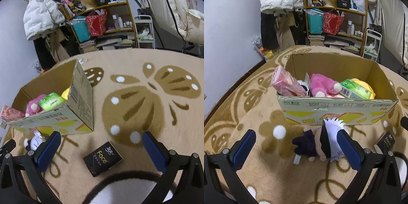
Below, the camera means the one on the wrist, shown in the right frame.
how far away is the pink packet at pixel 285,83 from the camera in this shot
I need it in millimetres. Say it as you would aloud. One hundred thirty-two millimetres.
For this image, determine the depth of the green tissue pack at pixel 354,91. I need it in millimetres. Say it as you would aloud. One hundred eighty-four millimetres.
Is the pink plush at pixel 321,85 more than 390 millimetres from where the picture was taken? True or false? False.
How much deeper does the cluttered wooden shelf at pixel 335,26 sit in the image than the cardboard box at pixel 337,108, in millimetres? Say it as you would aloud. Five hundred ninety-four millimetres.
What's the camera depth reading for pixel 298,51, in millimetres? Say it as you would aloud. Five hundred seventeen millimetres.
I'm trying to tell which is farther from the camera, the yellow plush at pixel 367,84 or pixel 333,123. The yellow plush at pixel 367,84.
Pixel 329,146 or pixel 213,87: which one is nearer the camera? Pixel 329,146.
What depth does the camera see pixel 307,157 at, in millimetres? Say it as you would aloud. One hundred eighty-one millimetres.
